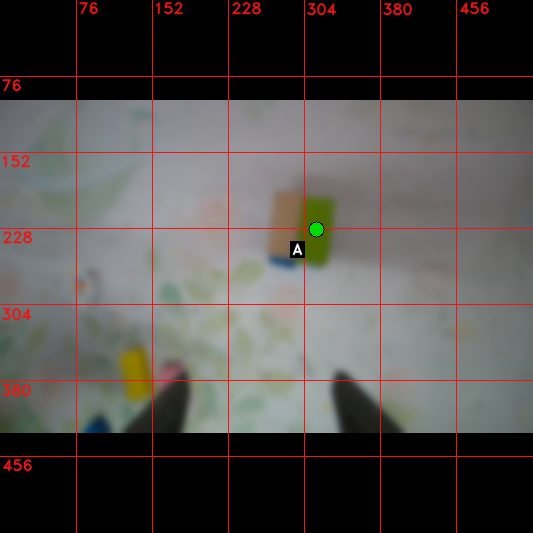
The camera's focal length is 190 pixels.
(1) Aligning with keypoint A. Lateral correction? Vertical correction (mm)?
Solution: Right by 55 mm and up by 43 mm
